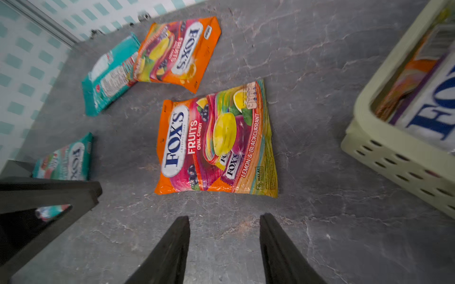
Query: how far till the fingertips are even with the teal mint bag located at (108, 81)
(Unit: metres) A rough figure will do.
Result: 0.29 metres
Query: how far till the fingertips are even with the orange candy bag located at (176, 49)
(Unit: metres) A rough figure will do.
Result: 0.26 metres
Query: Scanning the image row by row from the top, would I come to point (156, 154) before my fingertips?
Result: yes
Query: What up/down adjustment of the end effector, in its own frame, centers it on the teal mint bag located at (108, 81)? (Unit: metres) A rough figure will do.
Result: 0.04 metres up
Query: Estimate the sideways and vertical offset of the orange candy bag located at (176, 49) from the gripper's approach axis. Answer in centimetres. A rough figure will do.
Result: 9 centimetres to the left, then 9 centimetres up
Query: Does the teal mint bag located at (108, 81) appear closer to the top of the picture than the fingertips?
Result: yes
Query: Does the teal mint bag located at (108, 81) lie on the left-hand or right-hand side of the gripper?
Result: left
